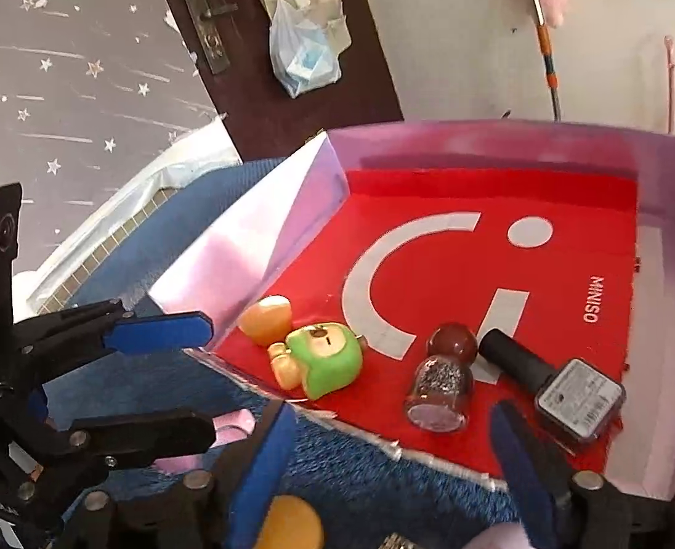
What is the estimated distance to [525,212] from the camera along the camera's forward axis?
0.829ft

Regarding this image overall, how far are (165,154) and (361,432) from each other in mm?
798

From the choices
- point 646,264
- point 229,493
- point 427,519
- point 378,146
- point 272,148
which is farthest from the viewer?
point 272,148

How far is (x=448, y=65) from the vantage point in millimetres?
1229

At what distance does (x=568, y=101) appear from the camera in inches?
40.09

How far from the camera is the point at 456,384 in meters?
0.15

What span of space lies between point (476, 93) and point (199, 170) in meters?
1.03

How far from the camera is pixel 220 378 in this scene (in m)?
0.25

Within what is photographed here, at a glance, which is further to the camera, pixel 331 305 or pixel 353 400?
pixel 331 305

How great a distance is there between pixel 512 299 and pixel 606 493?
160 mm

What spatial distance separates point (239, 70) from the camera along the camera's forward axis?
900mm

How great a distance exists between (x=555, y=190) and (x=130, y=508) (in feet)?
0.96

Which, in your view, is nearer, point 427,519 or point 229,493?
point 229,493

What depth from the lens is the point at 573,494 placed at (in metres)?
0.06

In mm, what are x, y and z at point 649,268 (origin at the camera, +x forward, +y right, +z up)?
(177, 193, 9)

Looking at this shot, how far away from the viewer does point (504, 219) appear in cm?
25.9

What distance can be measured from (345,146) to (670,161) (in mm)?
276

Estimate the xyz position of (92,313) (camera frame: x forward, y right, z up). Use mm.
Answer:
(177, -137, -18)

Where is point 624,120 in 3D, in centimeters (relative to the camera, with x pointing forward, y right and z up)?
(91.4, 92.5, 55.1)

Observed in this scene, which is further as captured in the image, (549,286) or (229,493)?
(549,286)

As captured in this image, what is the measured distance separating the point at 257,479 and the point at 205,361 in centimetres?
13.9

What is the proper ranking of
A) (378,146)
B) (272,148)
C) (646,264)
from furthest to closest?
(272,148) > (378,146) > (646,264)

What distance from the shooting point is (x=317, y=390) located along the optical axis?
184 millimetres
